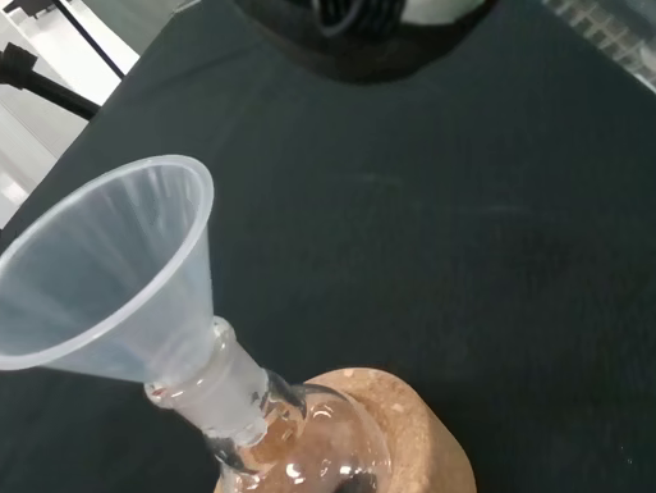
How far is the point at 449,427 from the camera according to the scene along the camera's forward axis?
251 millimetres

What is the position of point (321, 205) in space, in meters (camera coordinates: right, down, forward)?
(-0.003, -0.021, 0.392)

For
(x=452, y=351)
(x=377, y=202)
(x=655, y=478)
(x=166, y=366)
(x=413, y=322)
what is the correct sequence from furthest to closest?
(x=377, y=202)
(x=413, y=322)
(x=452, y=351)
(x=655, y=478)
(x=166, y=366)

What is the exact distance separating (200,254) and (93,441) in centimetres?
22.8

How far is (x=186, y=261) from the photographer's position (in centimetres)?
15.7

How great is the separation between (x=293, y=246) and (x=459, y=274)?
0.106m

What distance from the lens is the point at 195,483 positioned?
0.988 feet

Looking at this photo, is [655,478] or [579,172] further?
[579,172]

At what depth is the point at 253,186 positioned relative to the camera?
449 mm

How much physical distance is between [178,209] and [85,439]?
21.9 cm

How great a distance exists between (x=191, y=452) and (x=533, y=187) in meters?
0.173

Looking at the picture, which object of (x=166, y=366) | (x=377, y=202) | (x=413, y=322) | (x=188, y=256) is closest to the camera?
(x=188, y=256)

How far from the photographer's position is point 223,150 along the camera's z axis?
50.9 cm

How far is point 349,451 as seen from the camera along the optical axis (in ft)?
0.711

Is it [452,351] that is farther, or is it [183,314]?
[452,351]

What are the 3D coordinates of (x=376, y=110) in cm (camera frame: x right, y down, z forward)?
(2.7, -7.4, 42.9)

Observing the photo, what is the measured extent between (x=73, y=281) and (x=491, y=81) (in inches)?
9.98

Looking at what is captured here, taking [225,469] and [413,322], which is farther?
[413,322]

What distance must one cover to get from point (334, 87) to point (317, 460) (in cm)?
31.0

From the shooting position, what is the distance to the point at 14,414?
418mm

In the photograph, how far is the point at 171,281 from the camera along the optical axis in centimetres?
15.5

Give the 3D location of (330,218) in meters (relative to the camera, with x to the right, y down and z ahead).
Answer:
(0.001, -0.014, 0.379)

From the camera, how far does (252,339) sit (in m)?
0.345
